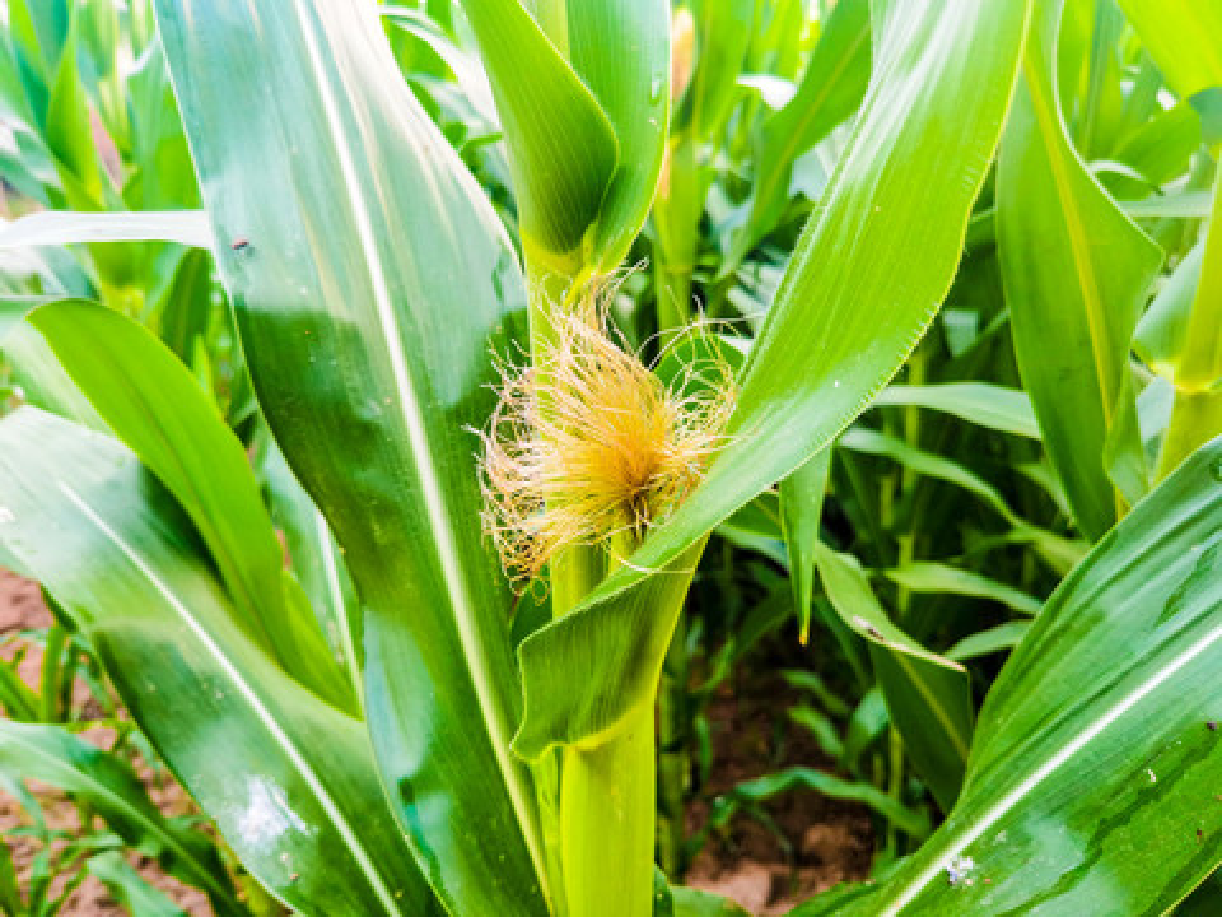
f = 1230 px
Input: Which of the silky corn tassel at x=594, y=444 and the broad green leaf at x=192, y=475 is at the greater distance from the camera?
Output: The broad green leaf
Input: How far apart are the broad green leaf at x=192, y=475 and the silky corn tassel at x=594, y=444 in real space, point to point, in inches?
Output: 8.2 inches
